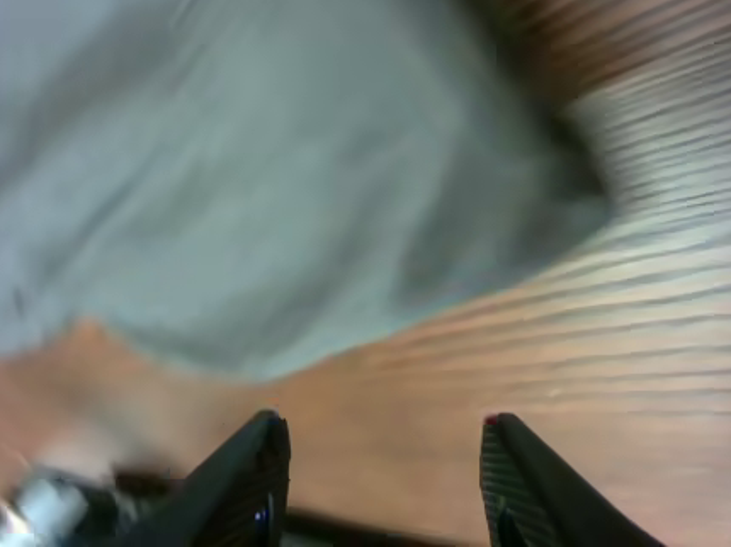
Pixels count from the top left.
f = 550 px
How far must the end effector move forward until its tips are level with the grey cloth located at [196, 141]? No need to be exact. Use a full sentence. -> The approach depth from the fingertips to the grey cloth located at [196, 141] is about 5 in.
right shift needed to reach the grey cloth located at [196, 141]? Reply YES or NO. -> NO.
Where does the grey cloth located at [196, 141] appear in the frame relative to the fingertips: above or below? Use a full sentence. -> In the frame, the grey cloth located at [196, 141] is above the fingertips.
